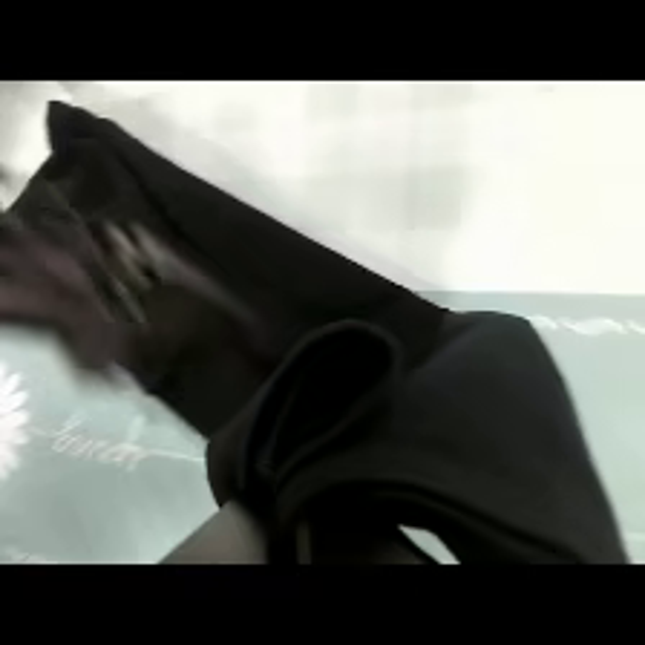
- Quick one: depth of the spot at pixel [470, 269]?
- It's 425 mm away.
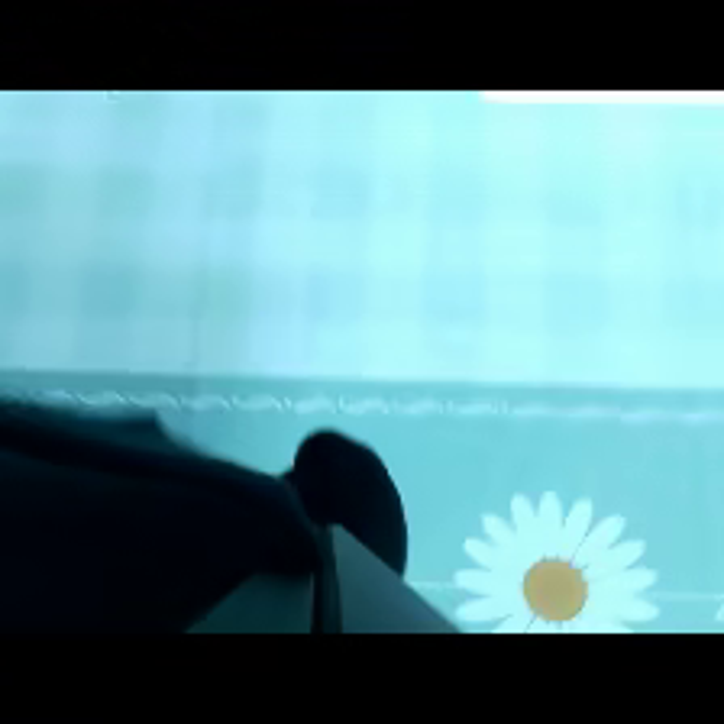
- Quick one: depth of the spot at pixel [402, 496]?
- It's 490 mm away.
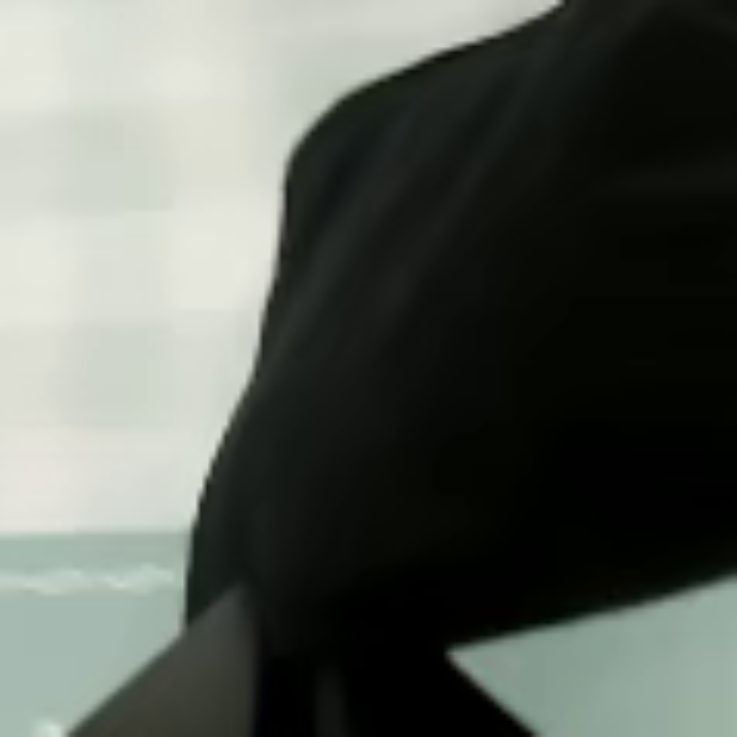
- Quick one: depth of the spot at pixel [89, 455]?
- It's 545 mm away.
